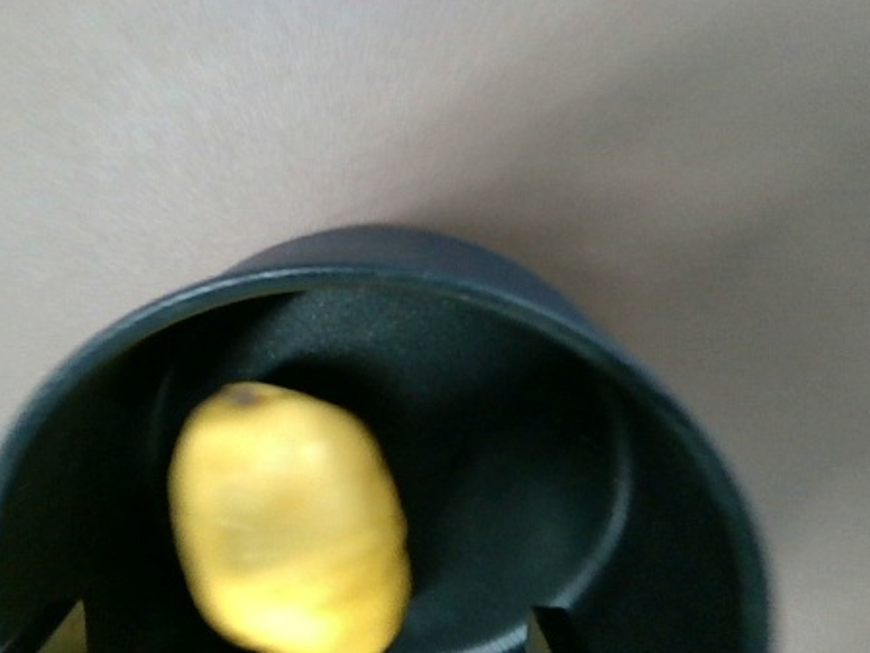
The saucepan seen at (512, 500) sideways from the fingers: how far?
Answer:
Right 2 inches.
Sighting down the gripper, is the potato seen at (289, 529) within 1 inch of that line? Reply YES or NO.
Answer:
YES.
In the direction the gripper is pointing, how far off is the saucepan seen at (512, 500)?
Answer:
3 inches.
